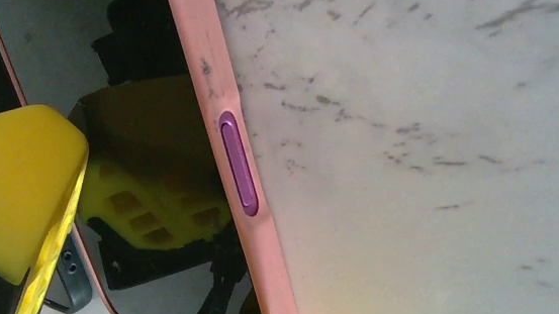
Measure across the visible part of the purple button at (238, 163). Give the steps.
True span ≈ 2.1 cm
Endpoints: (224, 112), (253, 215)
Apparent span = sqrt((253 - 224)^2 + (215 - 112)^2) = 107 px
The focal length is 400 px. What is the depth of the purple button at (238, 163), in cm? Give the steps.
Depth = focal length * true span / apparent span = 400 * 2.1 / 107 = 7.9 cm
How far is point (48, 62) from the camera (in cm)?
10.2
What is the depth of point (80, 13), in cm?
8.7
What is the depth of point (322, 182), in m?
0.075
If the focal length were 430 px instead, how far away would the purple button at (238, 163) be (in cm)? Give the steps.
Depth = focal length * true span / apparent span = 430 * 2.1 / 107 = 8.4 cm
